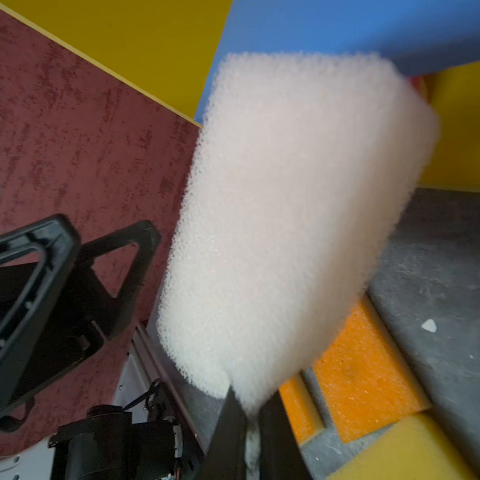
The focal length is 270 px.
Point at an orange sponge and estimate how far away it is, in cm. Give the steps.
Pixel: (369, 385)
Edge pixels: (322, 393), (398, 350)
Apparent span = sqrt((398 - 322)**2 + (393 - 350)**2) = 87 px
Physical span ~ 6.9 cm
Depth = focal length * physical span / apparent span = 270 * 6.9 / 87 = 21.4 cm
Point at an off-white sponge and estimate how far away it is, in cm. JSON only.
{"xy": [316, 142], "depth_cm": 6.4}
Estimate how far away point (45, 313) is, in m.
0.111
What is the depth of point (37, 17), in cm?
19.7
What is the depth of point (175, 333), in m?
0.111
